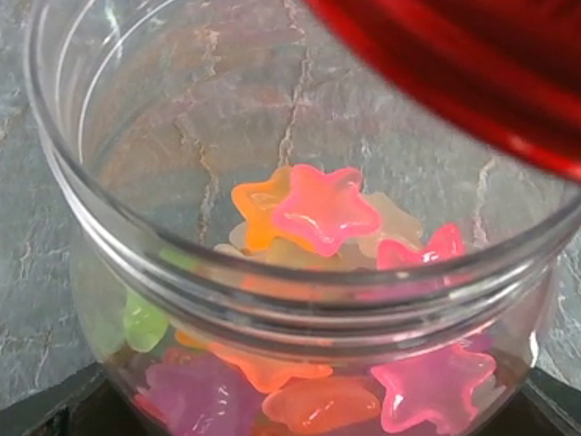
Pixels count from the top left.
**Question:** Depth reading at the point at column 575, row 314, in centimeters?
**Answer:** approximately 18.6 cm

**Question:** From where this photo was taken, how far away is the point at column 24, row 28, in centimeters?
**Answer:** approximately 25.3 cm

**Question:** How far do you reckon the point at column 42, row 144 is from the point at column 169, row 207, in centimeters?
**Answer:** approximately 5.0 cm

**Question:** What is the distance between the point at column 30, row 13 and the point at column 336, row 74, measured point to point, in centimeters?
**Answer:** approximately 12.4 cm

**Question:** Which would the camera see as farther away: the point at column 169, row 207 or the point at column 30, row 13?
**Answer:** the point at column 30, row 13

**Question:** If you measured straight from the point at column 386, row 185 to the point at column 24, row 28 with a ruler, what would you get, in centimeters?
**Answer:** approximately 15.7 cm

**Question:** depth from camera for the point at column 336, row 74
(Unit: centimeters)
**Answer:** approximately 24.2 cm

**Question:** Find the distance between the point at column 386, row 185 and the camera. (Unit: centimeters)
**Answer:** approximately 21.2 cm

